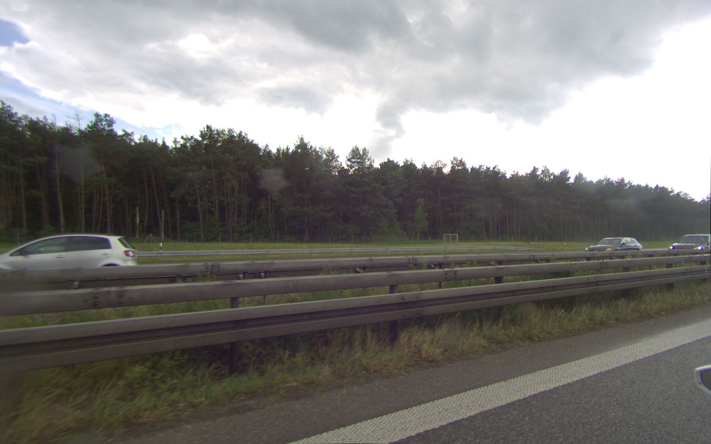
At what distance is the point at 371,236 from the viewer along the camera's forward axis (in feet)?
183

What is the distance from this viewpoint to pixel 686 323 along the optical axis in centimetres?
563

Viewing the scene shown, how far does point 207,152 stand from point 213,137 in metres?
3.80

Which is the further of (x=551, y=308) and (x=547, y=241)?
(x=547, y=241)

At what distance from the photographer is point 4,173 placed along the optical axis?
6.32 meters

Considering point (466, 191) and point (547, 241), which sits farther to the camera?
point (466, 191)

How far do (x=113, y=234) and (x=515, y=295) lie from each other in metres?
11.5

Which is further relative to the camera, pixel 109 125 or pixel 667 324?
pixel 109 125

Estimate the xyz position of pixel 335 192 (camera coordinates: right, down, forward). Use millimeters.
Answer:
(-3360, -4493, 53497)

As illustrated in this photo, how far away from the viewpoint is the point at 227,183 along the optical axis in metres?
46.4

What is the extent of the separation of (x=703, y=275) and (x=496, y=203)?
6079cm

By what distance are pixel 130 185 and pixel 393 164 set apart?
1735 inches

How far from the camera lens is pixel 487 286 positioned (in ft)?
16.8

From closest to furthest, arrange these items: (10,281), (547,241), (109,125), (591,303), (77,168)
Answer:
(10,281) < (591,303) < (109,125) < (77,168) < (547,241)

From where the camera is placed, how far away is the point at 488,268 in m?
5.51

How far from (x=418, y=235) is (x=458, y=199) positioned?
1081 cm

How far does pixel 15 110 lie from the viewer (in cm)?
3950

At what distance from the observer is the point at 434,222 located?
7464cm

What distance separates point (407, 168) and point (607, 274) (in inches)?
2528

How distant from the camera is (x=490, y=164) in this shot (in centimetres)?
7323

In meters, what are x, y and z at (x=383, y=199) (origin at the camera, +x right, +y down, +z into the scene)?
(3.74, -3.61, 53.77)

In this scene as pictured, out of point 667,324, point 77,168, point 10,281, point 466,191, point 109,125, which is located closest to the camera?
point 10,281

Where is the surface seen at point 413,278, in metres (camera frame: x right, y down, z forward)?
(0.77, 0.72, 5.04)
